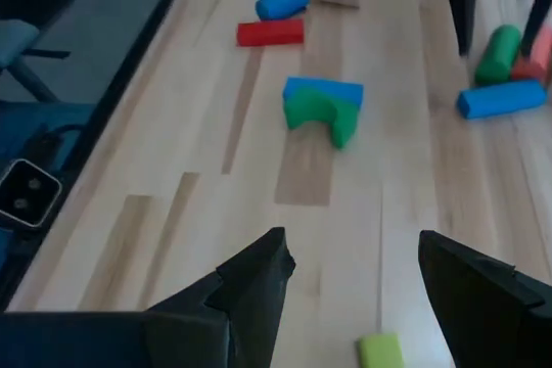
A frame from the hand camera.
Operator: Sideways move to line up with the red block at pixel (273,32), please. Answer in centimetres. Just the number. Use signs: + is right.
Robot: -7.1
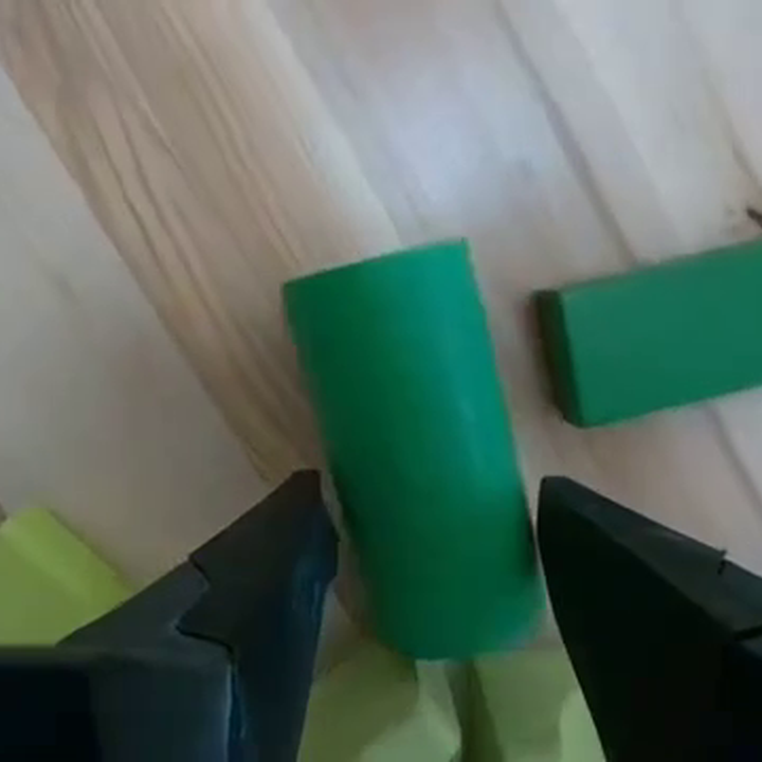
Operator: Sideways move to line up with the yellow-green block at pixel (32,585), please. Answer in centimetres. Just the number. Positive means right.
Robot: -6.8
